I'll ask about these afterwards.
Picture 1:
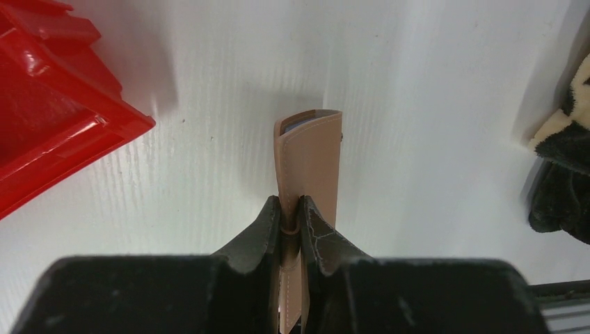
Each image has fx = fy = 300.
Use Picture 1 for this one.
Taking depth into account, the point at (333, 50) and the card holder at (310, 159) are 89 mm apart.
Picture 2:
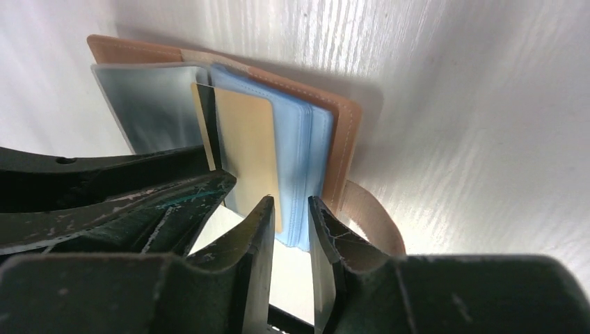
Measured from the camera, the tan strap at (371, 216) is 154 mm away.
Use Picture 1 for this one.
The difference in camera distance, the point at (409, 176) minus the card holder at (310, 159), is 100 mm.
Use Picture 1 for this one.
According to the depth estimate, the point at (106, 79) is 163 mm from the camera.
